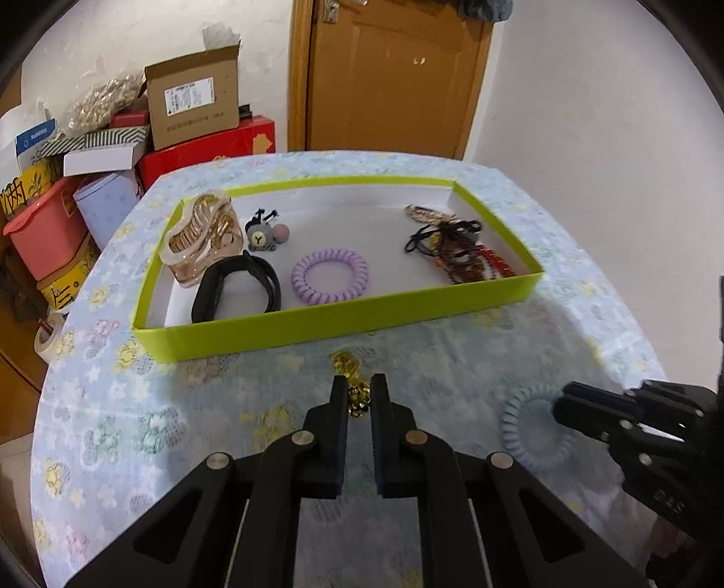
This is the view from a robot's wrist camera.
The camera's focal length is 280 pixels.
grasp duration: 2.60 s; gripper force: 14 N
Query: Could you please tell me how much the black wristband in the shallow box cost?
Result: I'm sorry, but the photo can't show what the wristband cost.
Query: Straight-line distance, the green tray at (x=326, y=324) to the point at (x=520, y=433), in centimeters? No need to be exact. Just the number.
Result: 13
Query: depth from camera for the spot at (x=190, y=113)
[centimeters] No need to be exact. Just the number.
Result: 48
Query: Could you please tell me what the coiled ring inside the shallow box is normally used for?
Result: Tying up hair
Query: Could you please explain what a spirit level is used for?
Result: A spirit level is used to check whether a surface is perfectly horizontal or vertical.
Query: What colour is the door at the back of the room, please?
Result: Brown
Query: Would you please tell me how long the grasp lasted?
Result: 2.60 s
